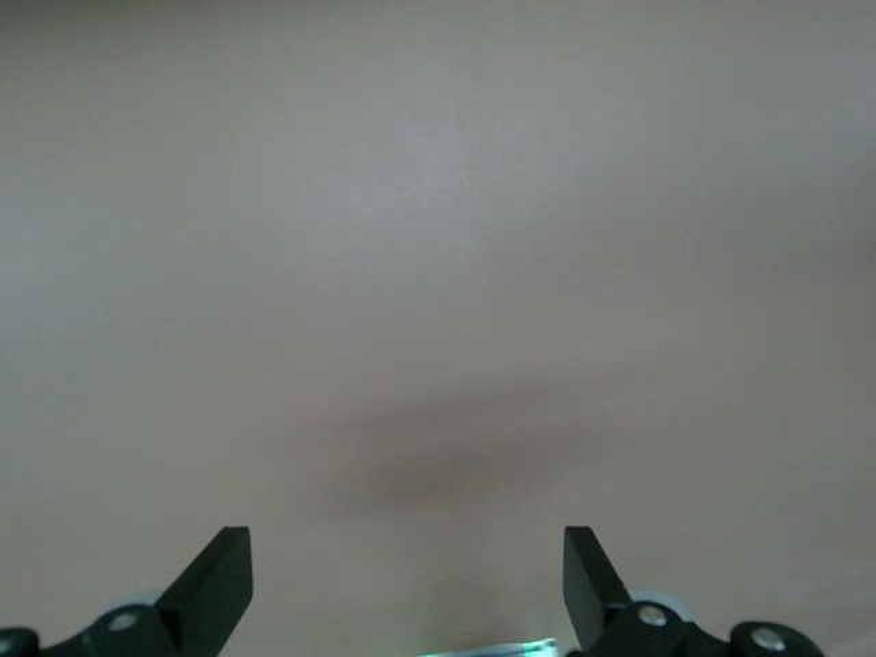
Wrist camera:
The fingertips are 445 mm off the table.
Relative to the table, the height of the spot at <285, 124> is 0 mm.
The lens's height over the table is 597 mm.
